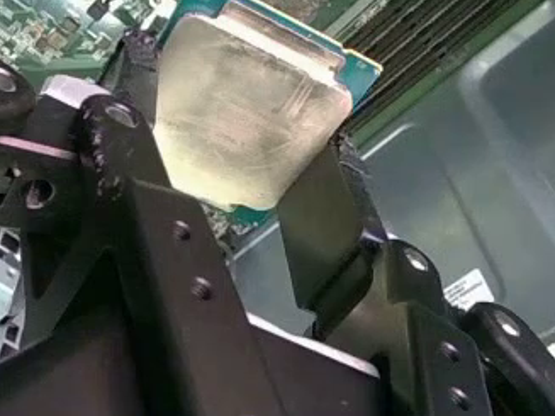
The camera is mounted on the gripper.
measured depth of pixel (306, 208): 15 cm
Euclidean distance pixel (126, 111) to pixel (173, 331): 5 cm
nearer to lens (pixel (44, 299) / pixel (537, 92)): Pixel (44, 299)
